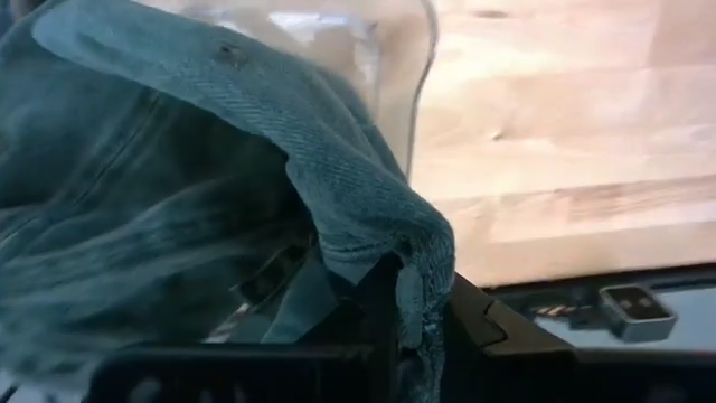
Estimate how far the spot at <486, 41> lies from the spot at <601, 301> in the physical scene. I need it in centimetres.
About 26.0cm
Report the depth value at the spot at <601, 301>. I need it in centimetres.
About 33.7cm
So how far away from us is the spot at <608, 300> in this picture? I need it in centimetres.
About 33.3cm
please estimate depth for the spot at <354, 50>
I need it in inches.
About 10.2in
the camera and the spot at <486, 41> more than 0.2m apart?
Yes
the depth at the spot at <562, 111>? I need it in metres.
About 0.289m
